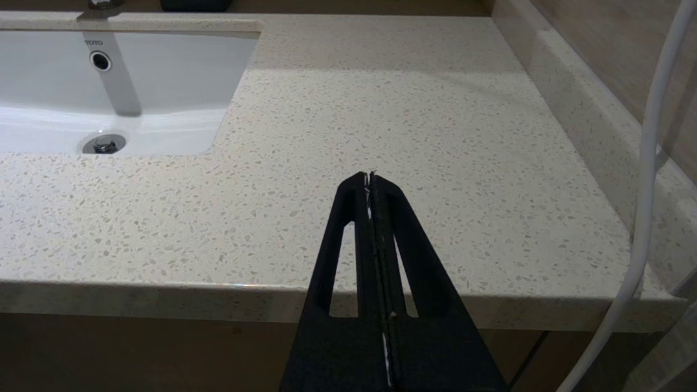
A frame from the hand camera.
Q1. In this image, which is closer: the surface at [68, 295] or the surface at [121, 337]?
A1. the surface at [68, 295]

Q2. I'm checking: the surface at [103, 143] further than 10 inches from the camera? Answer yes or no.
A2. yes

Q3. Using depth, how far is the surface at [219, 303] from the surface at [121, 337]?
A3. 4.1 inches

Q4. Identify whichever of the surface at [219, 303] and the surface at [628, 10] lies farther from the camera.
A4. the surface at [628, 10]

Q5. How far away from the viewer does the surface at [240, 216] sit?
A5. 10.8 inches

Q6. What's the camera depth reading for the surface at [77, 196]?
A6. 11.3 inches

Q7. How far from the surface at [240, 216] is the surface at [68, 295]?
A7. 4.4 inches

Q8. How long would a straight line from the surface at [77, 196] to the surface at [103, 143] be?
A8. 11.4 inches

